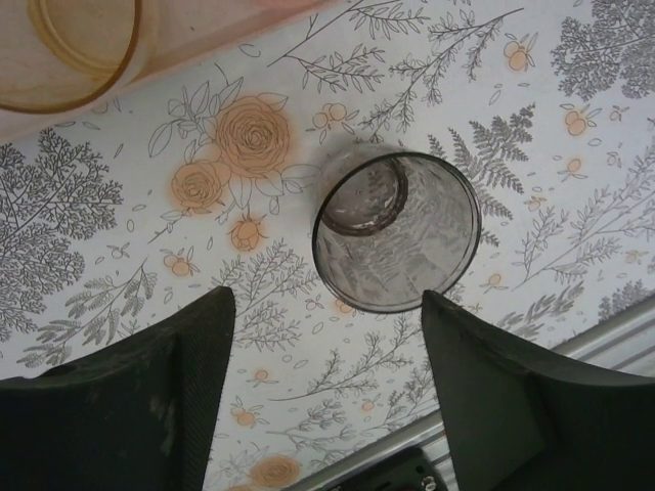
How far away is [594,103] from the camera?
0.784 feet

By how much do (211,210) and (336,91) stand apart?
9.6 cm

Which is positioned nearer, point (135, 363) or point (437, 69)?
point (135, 363)

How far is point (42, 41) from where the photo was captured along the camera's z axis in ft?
0.601

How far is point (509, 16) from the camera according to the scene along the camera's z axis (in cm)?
21.2

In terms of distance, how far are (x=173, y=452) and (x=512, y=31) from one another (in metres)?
0.247

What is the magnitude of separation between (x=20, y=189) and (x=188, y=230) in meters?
0.088

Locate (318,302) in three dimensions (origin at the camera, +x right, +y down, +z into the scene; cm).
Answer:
(-0.3, 3.7, 26.6)

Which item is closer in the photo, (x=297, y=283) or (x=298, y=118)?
(x=298, y=118)

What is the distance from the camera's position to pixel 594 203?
0.267m

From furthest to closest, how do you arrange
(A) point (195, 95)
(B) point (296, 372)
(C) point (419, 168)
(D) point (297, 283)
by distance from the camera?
(B) point (296, 372) → (D) point (297, 283) → (C) point (419, 168) → (A) point (195, 95)

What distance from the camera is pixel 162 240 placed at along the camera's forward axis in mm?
234

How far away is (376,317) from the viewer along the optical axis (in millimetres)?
278

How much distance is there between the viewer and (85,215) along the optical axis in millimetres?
221

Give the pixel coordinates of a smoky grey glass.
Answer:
[396,230]

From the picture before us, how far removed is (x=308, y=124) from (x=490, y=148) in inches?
4.39

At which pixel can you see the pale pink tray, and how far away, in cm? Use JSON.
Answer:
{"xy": [205, 32], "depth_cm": 19.2}

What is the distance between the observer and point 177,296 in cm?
24.9

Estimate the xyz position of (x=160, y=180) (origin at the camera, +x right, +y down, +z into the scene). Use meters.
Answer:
(-0.090, -0.036, 0.220)
